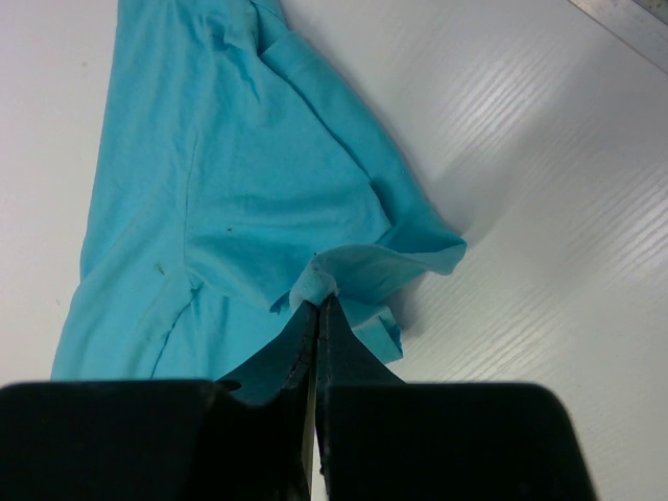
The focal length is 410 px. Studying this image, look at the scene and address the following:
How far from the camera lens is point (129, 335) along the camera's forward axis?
37.1 centimetres

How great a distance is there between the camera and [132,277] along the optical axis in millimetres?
349

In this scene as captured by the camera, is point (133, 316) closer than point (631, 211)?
No

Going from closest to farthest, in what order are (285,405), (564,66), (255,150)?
(285,405) < (564,66) < (255,150)

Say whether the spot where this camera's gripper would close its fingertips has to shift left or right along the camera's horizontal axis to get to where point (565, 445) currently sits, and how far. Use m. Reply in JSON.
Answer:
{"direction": "right", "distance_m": 0.022}

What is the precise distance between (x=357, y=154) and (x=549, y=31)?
0.116 m

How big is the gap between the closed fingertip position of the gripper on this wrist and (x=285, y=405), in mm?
95

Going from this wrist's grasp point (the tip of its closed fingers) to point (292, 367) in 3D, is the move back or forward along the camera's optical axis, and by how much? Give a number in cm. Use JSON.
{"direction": "back", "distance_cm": 6.4}

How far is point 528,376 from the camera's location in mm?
252

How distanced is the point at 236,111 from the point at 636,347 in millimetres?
275

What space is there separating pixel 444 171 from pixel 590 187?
7.6 cm

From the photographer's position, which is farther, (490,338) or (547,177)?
(490,338)

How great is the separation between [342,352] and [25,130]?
418 millimetres

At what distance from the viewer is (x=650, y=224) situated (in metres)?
0.208

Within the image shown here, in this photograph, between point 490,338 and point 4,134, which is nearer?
point 490,338

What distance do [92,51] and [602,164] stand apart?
0.360 metres

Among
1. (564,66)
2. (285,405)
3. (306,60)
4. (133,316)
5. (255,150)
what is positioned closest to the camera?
(285,405)

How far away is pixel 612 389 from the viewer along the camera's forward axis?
0.770ft

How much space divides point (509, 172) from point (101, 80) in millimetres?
308

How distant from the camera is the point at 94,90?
0.325 meters

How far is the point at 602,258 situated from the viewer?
22.0 centimetres

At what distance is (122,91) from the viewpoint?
0.995 feet

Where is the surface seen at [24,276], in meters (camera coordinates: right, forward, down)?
(-0.328, 0.430, 0.024)

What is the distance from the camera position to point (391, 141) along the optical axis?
248 mm

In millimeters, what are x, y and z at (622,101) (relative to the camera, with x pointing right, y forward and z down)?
(140, 200, -74)

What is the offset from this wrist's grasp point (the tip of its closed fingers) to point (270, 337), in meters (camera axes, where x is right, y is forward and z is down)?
(-0.045, 0.169, 0.046)

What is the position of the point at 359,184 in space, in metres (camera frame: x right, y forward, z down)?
(0.014, 0.253, -0.042)
